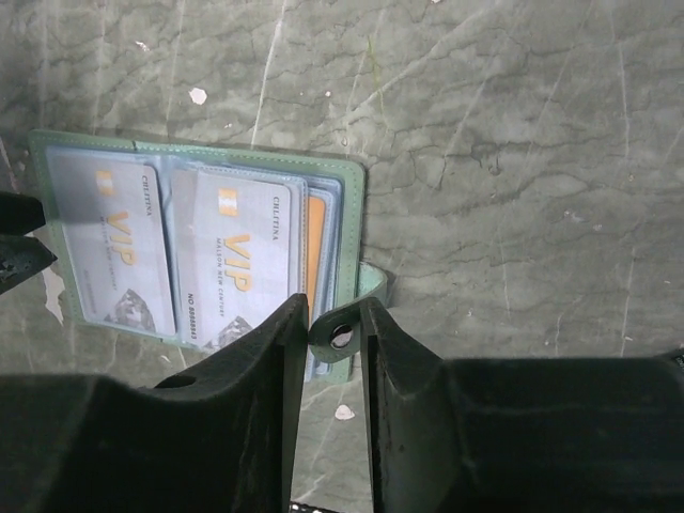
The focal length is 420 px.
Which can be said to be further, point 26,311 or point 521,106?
point 26,311

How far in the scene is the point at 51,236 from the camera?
0.719 feet

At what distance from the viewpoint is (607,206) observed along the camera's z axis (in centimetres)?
14.4

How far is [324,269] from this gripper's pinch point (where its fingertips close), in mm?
35

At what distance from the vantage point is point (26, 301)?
0.24 m

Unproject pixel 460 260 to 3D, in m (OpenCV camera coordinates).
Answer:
(0.043, 0.003, 0.165)

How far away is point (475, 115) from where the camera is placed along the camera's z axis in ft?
0.47

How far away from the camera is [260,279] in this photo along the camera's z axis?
193 millimetres

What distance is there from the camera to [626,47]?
0.13 meters

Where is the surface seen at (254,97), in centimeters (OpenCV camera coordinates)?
(-3.7, -6.1, 16.4)

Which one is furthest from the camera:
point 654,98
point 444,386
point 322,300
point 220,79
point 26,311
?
point 26,311

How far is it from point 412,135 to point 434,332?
8.2cm

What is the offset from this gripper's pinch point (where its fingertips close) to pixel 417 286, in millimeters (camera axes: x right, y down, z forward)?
(31, -3, 24)

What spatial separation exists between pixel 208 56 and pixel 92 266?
0.424 feet

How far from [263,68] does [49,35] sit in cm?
10.0

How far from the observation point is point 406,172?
0.16m

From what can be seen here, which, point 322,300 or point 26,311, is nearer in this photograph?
point 322,300

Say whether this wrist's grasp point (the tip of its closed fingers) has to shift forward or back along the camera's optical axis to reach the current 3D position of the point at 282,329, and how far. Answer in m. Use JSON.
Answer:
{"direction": "back", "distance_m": 0.039}

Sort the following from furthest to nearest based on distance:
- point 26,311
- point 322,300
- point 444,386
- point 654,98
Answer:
point 26,311, point 322,300, point 654,98, point 444,386

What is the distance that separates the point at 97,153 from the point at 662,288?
240 mm

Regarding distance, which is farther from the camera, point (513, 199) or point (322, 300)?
point (322, 300)

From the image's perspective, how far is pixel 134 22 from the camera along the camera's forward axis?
0.17 metres

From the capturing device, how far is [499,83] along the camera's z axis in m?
0.14

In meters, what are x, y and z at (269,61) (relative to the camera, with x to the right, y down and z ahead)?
(-0.030, -0.072, 0.157)

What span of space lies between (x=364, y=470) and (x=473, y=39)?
205 millimetres

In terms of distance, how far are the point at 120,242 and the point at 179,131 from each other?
68mm

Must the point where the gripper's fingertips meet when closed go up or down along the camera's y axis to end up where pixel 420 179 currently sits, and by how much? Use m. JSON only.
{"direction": "up", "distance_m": 0.045}
